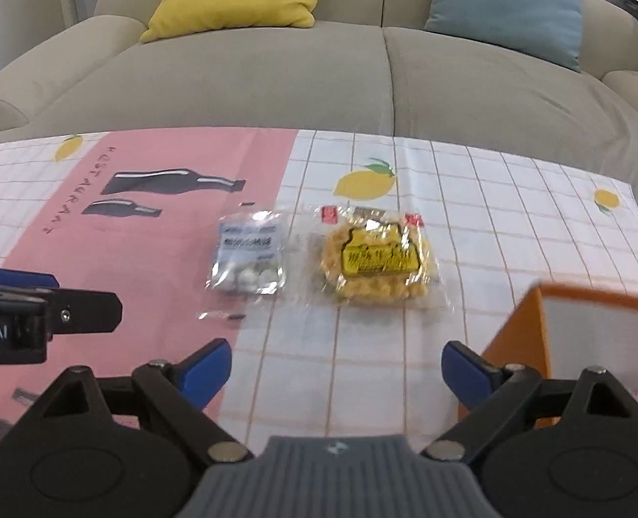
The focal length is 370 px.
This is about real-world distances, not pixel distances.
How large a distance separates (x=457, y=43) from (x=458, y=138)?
0.476 m

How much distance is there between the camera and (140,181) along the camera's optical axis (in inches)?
15.18

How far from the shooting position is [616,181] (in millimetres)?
423

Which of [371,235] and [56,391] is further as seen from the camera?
[371,235]

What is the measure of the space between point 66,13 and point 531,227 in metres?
3.239

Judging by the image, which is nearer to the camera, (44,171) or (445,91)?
(44,171)

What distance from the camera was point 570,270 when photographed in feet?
0.998

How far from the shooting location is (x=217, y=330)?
0.266 metres

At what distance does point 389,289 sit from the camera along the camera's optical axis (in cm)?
26.6

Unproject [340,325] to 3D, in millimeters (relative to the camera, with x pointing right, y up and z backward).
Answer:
(16, -49, -271)

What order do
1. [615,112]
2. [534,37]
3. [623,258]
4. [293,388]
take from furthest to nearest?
1. [534,37]
2. [615,112]
3. [623,258]
4. [293,388]

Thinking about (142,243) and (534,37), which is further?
(534,37)

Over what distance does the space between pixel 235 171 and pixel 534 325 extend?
13.35 inches

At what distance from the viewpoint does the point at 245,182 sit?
1.251 feet

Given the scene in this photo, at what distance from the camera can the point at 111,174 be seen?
1.312ft

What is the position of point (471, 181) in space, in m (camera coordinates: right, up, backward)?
(0.174, 0.089, -0.393)

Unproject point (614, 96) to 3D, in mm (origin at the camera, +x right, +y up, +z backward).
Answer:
(761, 424, -663)

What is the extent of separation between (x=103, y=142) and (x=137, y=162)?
0.107 meters

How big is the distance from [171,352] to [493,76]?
28.23 inches

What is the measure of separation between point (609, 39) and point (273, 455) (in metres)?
1.416

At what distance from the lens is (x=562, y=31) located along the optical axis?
70.0 cm

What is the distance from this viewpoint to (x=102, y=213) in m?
0.351

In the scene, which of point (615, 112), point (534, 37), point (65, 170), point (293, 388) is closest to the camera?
point (293, 388)
